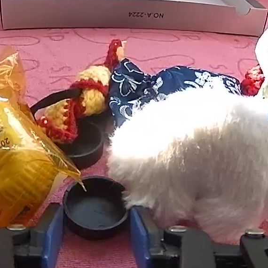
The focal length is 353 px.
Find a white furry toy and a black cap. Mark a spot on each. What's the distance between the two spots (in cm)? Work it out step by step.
White furry toy: at (202, 160), depth ≈ 15.4 cm
Black cap: at (96, 208), depth ≈ 17.4 cm
Difference across the image ≈ 5.4 cm
Depth difference = 17.4 − 15.4 = 2.0 cm
Straight-line distance = √(difference across the image² + depth difference²) = √(5.4² + 2.0²) = 5.8 cm
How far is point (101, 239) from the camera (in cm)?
16.6
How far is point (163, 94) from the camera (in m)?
0.211
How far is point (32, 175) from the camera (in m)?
0.136
